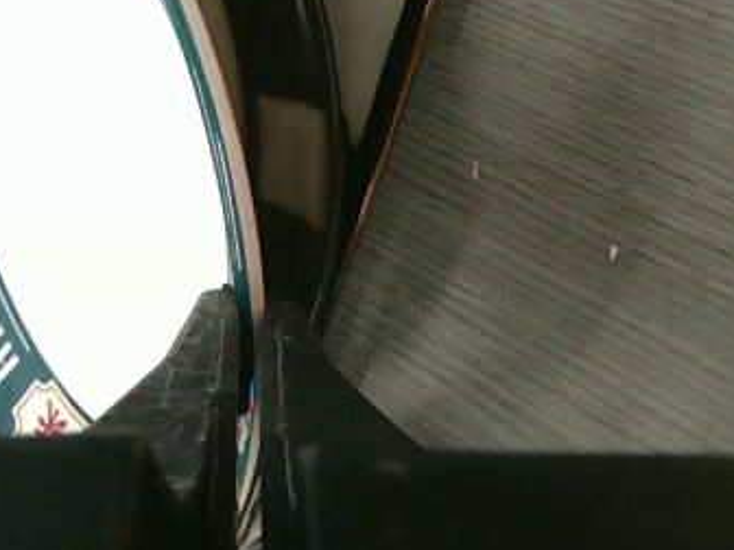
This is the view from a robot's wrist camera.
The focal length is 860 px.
Tell me the distance from the camera to the spot at (169,452).

7.9 cm

Depth reading at the spot at (254,339)?

12.4 cm

How far is the spot at (306,398) from me, looking through this camera?

9.6 cm

If I drew a straight line from the spot at (55,319) to the spot at (306,398), how long would it be?

17.3 cm

